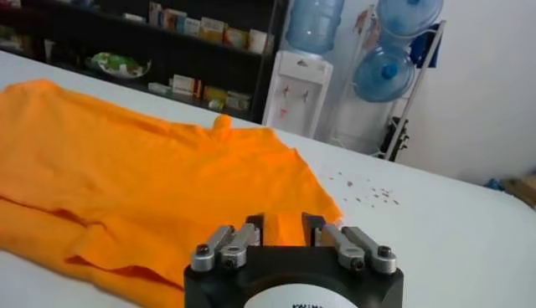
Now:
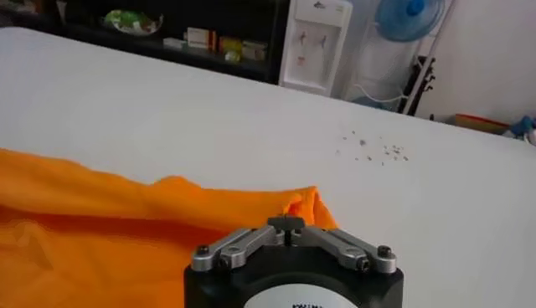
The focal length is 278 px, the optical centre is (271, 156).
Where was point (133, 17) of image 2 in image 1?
[121, 60]
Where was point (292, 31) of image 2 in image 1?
[276, 84]
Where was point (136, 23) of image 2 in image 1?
[122, 66]
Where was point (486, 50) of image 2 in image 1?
[452, 116]
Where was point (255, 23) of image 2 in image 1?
[241, 76]
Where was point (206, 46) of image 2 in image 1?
[190, 93]
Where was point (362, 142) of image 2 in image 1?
[349, 183]
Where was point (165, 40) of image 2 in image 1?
[150, 84]
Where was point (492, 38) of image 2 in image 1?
[457, 105]
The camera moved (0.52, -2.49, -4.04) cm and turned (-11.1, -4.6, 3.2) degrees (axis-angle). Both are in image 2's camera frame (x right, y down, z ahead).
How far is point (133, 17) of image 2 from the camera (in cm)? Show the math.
Match in image 1: (121, 60)
Lens distortion: small
Without the rotation = (121, 60) rotated by (11.1, 4.6, -3.2) degrees = (130, 9)
Shift in y = 9 - 17 = -8 px, too small to triangulate
Depth by eye ≈ 167.3 cm
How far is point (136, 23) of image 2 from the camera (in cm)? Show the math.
Match in image 1: (122, 66)
Lens distortion: small
Without the rotation = (122, 66) rotated by (11.1, 4.6, -3.2) degrees = (132, 16)
Shift in y = 16 - 23 = -7 px, too small to triangulate
Depth by eye ≈ 164.1 cm
